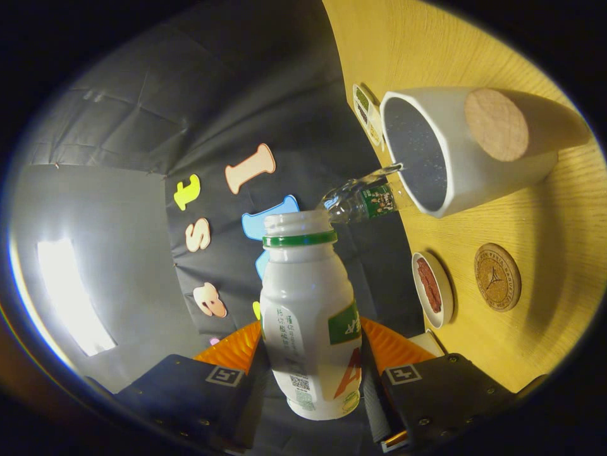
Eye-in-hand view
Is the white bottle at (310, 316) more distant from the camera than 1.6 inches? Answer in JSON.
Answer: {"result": true}
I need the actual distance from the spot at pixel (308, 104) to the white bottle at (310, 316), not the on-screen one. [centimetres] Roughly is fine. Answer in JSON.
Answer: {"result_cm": 95}
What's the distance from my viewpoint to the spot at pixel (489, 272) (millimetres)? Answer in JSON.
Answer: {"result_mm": 132}
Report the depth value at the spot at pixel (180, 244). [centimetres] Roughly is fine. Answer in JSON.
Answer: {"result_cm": 110}
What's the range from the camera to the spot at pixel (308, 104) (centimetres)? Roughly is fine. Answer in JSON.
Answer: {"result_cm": 76}
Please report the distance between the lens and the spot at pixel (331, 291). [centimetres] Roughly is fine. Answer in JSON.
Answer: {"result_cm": 9}
